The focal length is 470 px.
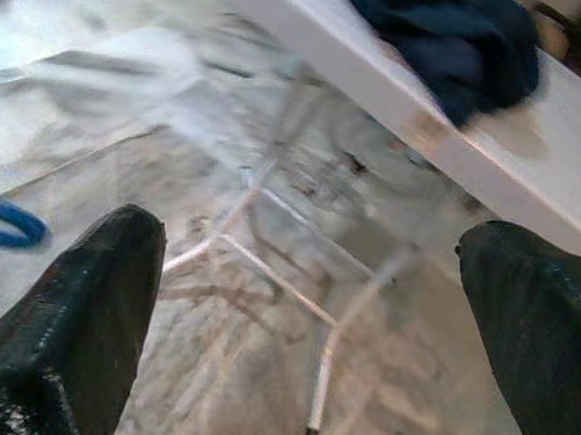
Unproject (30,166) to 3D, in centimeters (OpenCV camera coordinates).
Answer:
(-60.3, -11.8, 107.2)

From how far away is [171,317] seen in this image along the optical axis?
0.991 meters

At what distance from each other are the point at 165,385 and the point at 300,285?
450 mm

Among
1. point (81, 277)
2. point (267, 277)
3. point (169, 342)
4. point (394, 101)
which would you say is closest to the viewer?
point (81, 277)

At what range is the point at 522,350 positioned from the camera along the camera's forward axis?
79 millimetres

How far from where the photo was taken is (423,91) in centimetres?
45.3

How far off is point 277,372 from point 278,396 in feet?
0.172

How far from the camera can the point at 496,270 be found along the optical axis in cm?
8.9

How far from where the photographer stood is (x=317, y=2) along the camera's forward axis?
1.548 ft

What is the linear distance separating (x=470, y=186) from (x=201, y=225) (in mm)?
849

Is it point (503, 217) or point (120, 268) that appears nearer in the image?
point (120, 268)

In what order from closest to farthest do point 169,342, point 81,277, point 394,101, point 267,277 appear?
1. point 81,277
2. point 394,101
3. point 169,342
4. point 267,277

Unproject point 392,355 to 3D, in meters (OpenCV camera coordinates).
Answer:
(0.264, 0.359, 1.216)

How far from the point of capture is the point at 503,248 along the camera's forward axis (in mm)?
87

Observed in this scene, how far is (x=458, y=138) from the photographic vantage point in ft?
1.424

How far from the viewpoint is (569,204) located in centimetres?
45.3

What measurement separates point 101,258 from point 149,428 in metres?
0.875

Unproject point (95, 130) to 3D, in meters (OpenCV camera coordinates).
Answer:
(-0.520, -0.232, 1.242)

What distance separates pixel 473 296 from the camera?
0.099m

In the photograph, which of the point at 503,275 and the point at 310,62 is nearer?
the point at 503,275

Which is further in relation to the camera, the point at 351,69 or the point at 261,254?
the point at 261,254

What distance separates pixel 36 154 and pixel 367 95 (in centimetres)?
93.8

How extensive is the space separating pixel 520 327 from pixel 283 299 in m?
1.104
